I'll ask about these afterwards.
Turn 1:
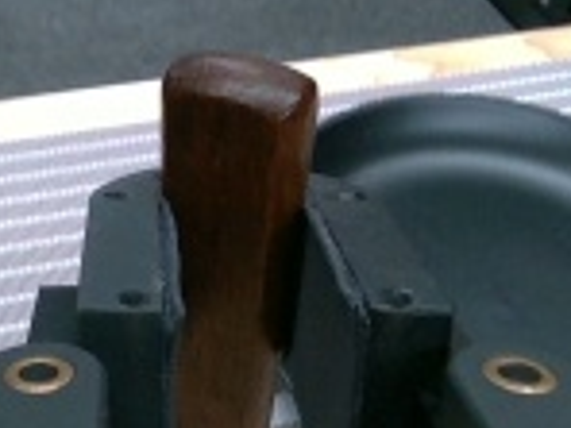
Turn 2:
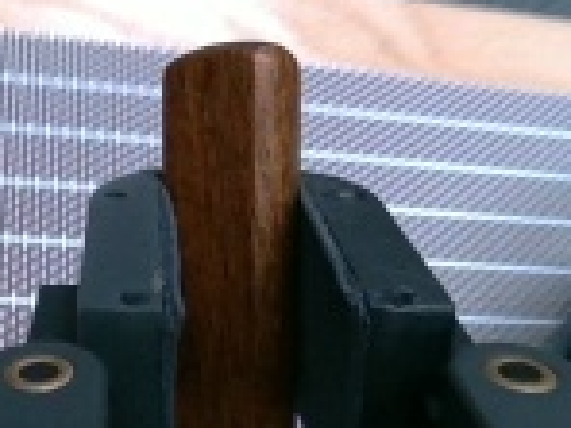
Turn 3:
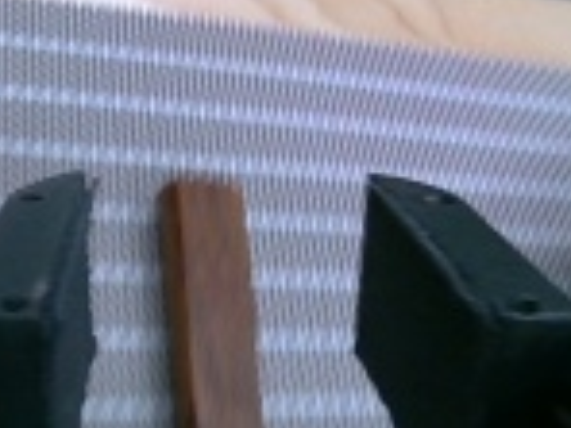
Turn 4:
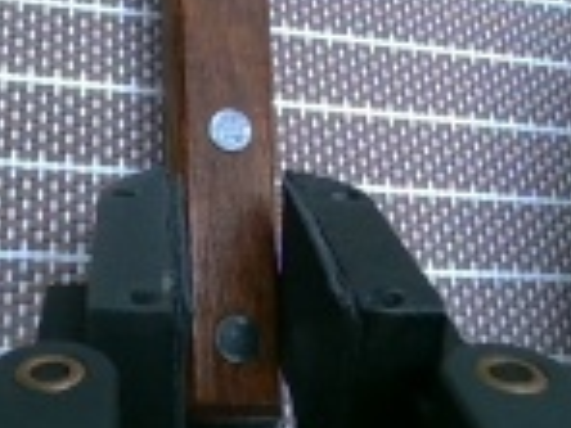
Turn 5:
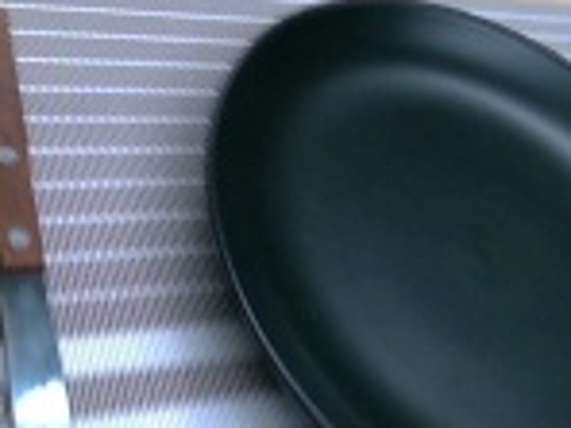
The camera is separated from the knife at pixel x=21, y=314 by 217 millimeters.
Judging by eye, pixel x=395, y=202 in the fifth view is 295 millimeters from the camera.
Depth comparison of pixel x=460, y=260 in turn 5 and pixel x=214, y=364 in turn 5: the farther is pixel x=460, y=260 in turn 5.
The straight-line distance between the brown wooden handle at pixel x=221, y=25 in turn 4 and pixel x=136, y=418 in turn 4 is 52 millimeters.
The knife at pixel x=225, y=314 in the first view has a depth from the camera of 99 millimeters.
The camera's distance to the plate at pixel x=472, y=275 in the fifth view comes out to 293 millimeters.
